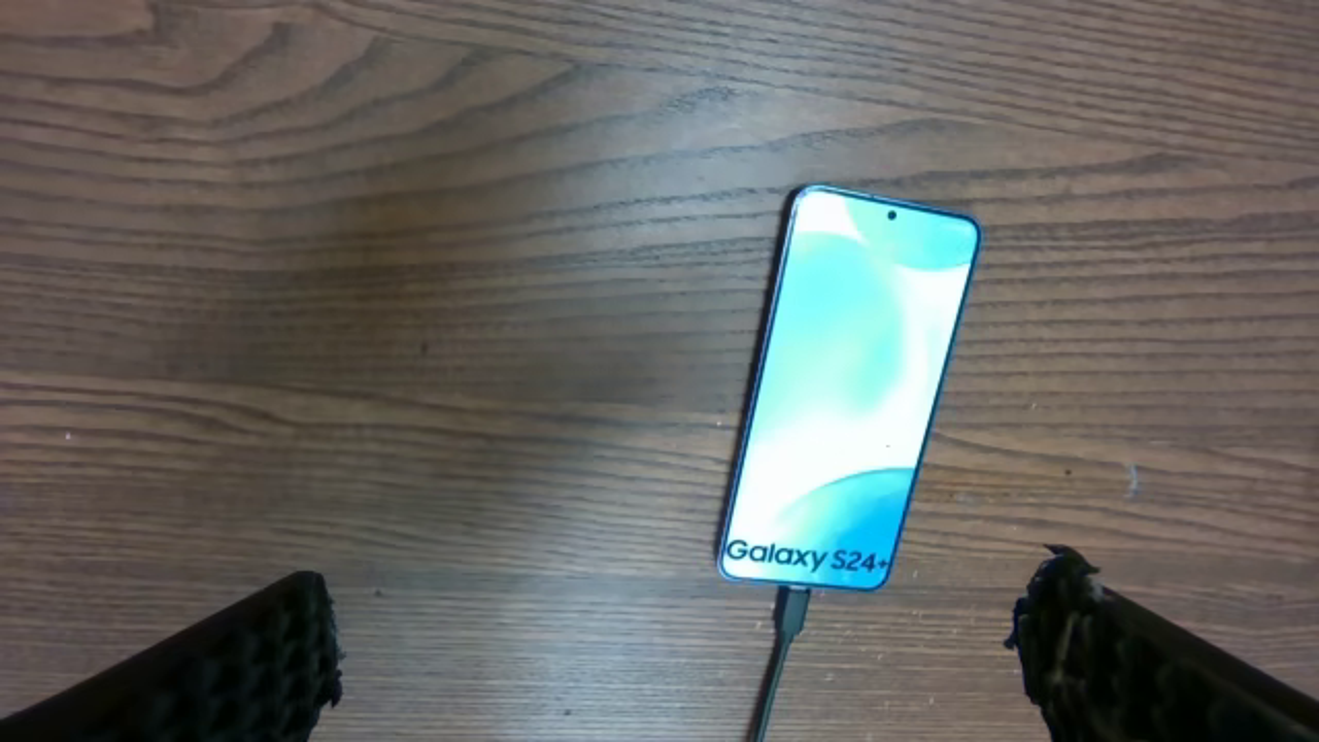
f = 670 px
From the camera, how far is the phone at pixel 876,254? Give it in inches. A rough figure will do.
10 in
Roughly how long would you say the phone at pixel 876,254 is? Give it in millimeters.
156 mm
